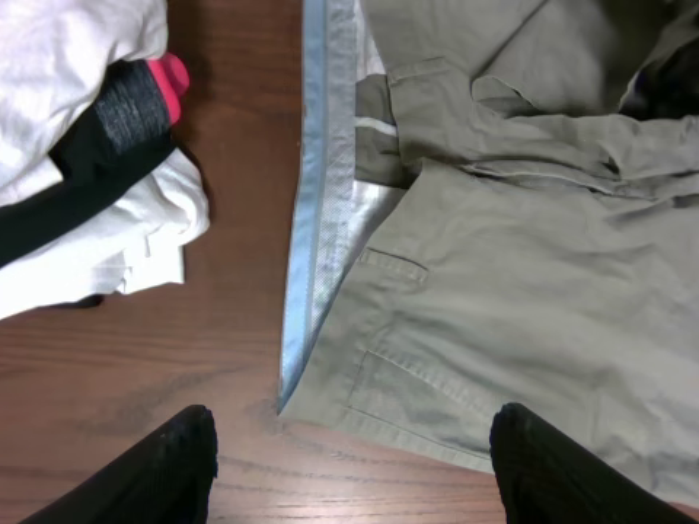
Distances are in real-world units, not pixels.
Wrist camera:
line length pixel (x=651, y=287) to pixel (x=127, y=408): 16 in
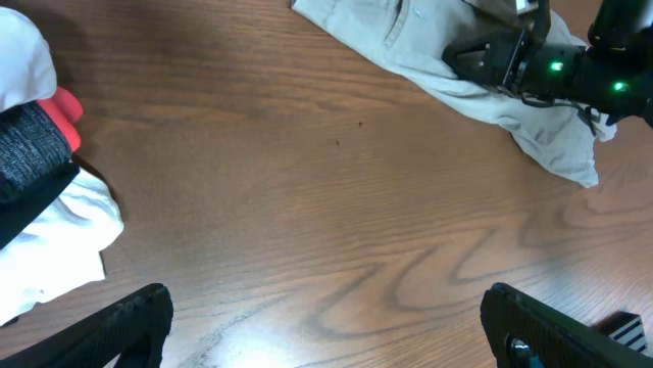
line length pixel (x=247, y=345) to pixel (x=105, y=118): 9 in
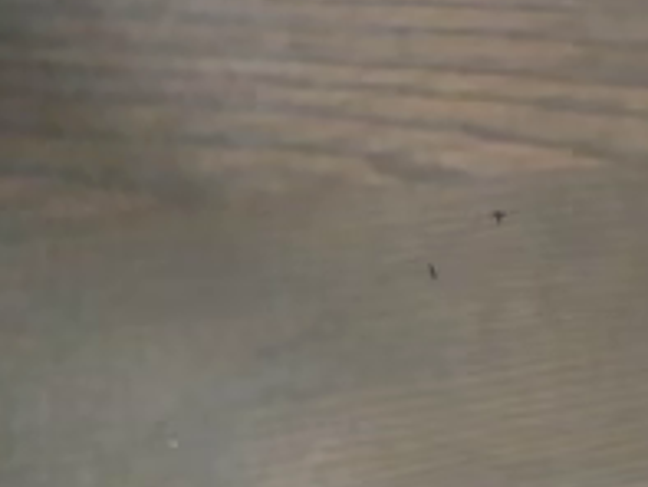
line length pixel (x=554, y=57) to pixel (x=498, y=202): 3 in
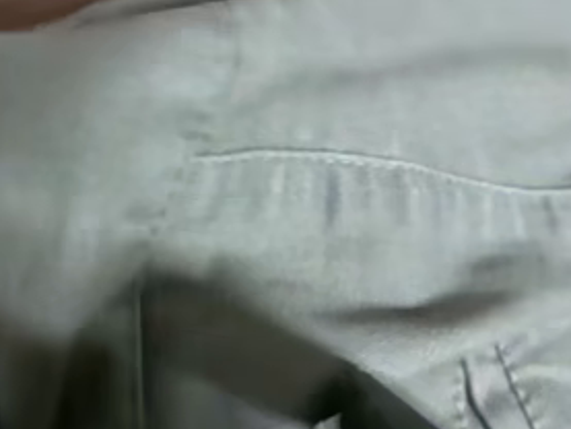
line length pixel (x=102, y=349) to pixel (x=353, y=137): 3 in
